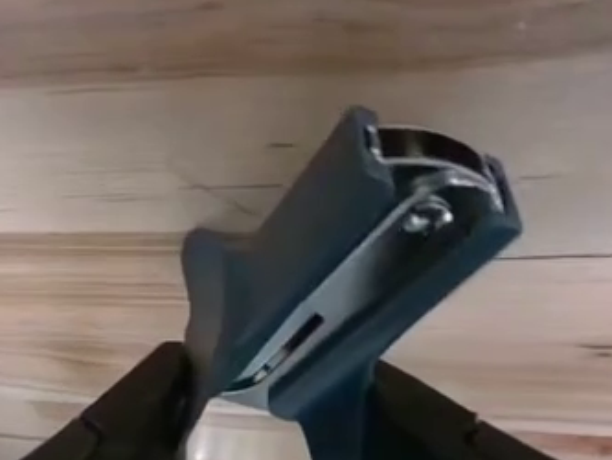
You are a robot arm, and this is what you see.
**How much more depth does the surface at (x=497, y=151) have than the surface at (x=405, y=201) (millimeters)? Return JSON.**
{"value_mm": 21}

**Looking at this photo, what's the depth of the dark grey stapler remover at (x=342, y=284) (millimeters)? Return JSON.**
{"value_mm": 74}

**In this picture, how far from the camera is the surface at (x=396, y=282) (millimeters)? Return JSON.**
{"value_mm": 73}

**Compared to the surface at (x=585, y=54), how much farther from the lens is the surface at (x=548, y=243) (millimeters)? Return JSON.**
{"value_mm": 29}

